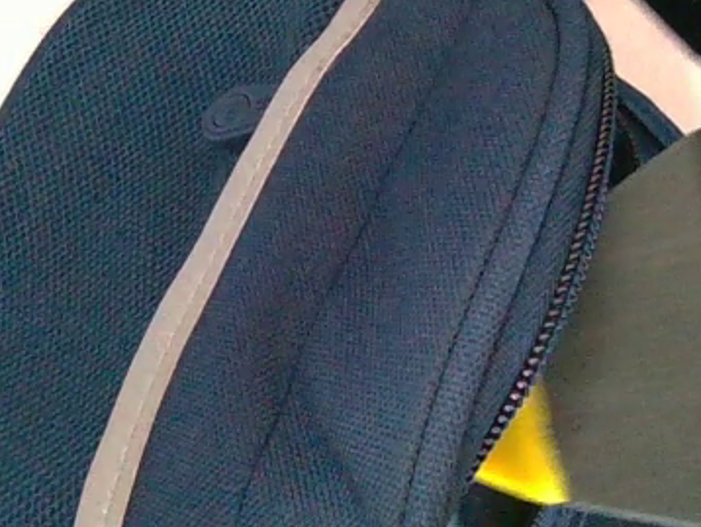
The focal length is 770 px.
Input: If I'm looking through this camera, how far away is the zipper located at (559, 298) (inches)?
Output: Approx. 4.1 in.
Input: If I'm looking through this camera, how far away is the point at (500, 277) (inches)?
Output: Approx. 4.1 in.
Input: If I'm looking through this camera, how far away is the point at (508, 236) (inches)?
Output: Approx. 4.1 in.
